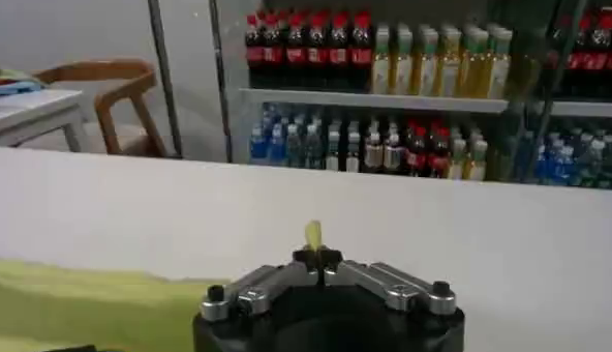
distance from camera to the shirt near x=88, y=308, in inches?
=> 11.0
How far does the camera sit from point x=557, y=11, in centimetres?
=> 87.3
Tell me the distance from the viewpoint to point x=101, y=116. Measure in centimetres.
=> 122.2
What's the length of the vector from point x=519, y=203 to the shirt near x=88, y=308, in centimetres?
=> 46.9
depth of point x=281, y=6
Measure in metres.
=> 1.394
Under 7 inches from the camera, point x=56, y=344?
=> No
